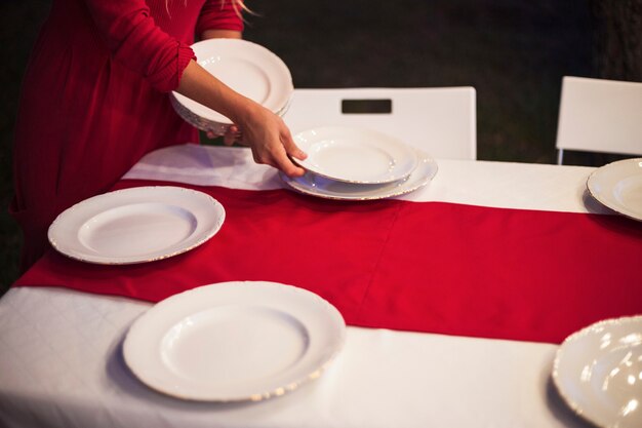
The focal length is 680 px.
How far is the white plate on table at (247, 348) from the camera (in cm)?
98.9
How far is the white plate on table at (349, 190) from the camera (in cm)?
147.1
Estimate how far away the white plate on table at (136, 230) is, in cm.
133.7
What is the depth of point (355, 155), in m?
1.615
